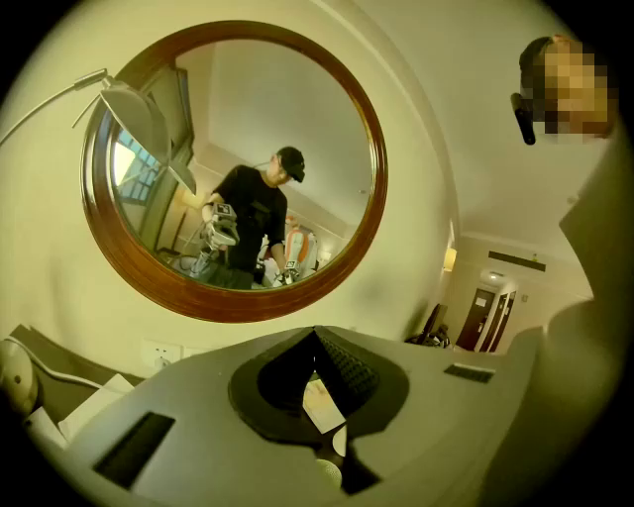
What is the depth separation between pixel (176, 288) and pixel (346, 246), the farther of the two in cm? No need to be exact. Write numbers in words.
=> twenty-four centimetres
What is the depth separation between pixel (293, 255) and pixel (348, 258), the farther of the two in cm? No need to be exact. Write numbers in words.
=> nine centimetres
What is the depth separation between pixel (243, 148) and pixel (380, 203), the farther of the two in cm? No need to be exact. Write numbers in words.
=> twenty-four centimetres
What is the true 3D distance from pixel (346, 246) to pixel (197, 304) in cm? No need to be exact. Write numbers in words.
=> forty centimetres
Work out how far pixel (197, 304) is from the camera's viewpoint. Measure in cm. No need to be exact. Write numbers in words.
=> twenty-four centimetres
